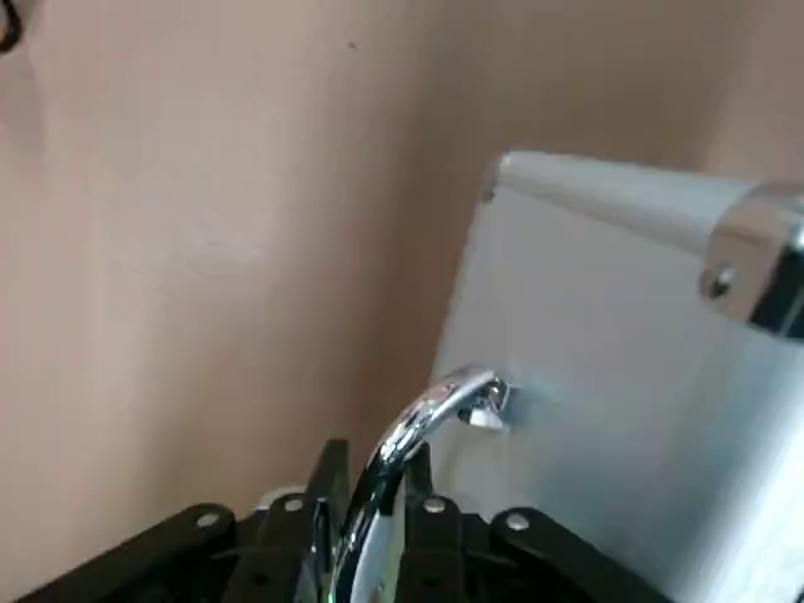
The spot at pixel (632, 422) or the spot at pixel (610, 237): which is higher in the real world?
the spot at pixel (632, 422)
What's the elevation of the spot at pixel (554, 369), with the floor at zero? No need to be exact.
20 centimetres
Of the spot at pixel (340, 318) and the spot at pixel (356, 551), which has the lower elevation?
the spot at pixel (340, 318)
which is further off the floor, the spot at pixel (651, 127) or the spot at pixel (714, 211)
the spot at pixel (714, 211)
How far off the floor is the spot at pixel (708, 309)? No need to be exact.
24 centimetres
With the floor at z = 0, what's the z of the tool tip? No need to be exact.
22 centimetres
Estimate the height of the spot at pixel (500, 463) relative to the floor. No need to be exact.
19 centimetres
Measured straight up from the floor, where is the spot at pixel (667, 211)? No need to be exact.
21 centimetres
